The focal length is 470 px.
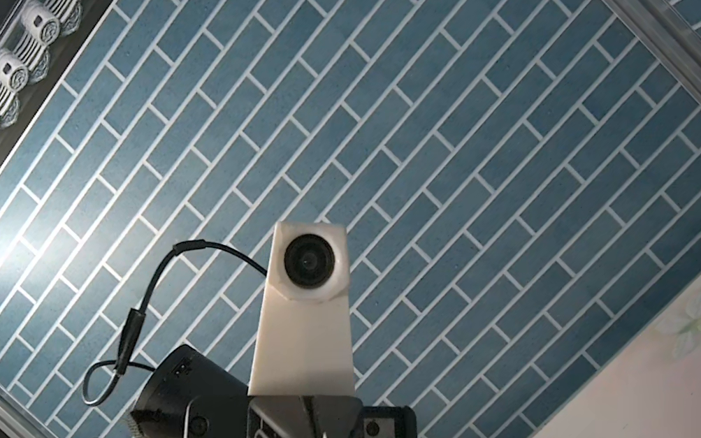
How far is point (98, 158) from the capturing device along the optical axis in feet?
2.292

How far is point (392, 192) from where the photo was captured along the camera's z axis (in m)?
0.703

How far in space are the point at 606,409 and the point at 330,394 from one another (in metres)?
0.558

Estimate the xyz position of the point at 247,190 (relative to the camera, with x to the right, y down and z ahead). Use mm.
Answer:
(-154, -36, 702)

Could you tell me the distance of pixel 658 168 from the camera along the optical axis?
2.298ft

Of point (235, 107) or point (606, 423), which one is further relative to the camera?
point (235, 107)

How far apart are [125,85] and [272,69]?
0.719 feet

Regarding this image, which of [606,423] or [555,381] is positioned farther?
[555,381]

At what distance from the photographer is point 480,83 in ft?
2.303

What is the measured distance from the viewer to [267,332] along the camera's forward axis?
0.515 feet

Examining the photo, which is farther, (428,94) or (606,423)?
(428,94)

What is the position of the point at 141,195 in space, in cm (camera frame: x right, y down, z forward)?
(-31.7, -3.1, 70.0)

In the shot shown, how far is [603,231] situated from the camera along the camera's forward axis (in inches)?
27.64

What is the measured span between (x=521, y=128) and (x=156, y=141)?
0.522 metres

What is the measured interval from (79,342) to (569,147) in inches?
30.80

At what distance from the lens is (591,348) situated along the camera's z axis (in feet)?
2.309

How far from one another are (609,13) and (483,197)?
268 mm

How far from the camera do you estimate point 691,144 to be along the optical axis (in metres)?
0.700

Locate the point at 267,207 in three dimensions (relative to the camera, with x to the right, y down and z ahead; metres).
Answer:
(-0.125, -0.013, 0.702)

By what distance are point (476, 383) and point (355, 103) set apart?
42.3 centimetres

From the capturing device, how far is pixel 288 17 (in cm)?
70.1
